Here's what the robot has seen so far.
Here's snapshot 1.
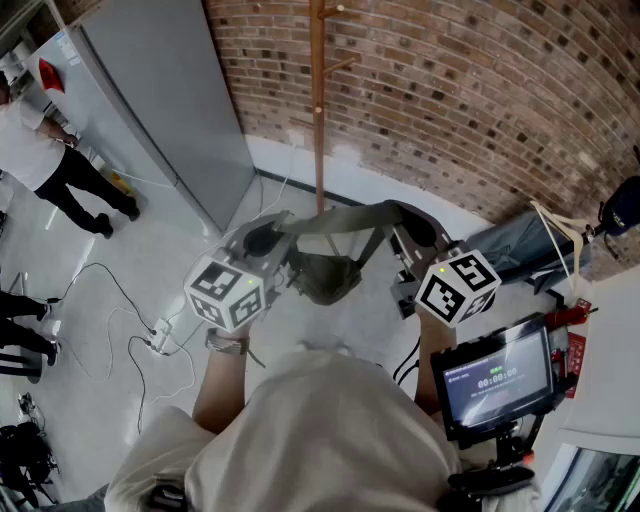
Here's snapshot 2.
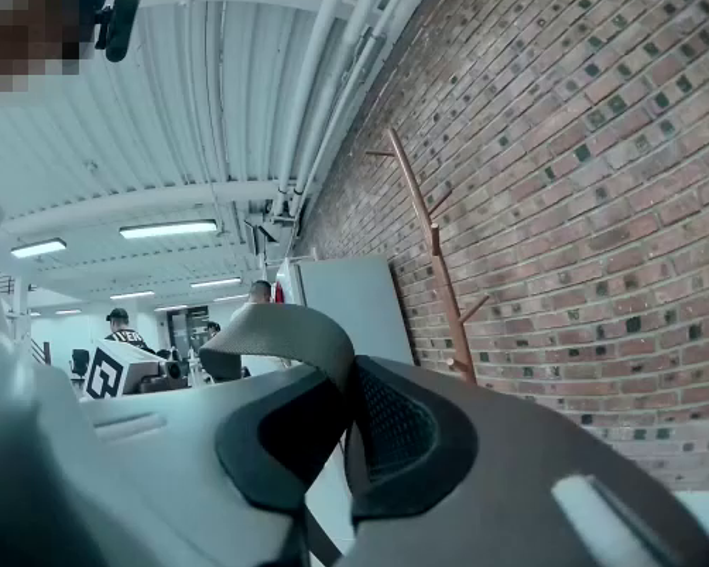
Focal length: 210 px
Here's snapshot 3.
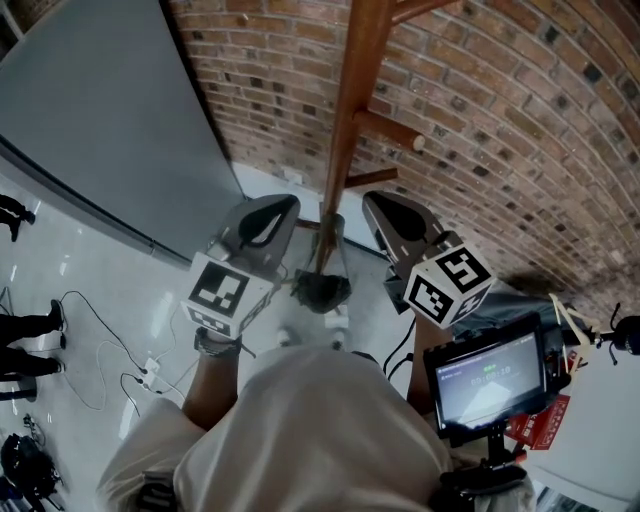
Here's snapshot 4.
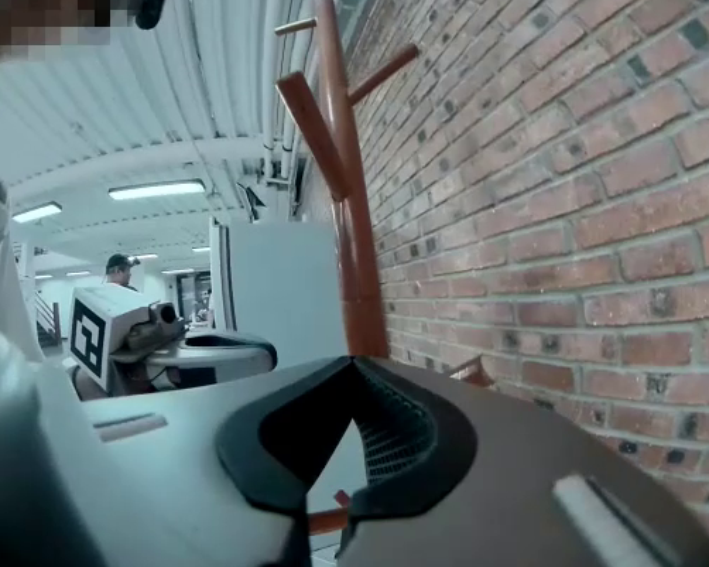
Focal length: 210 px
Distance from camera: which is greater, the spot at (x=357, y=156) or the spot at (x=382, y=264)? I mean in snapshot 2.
The spot at (x=357, y=156)
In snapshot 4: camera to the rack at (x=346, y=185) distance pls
About 147 millimeters
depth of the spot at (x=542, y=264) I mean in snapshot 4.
About 279 millimeters
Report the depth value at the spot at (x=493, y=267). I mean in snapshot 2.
About 664 millimeters
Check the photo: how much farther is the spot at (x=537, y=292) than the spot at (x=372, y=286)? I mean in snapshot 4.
About 142 millimeters
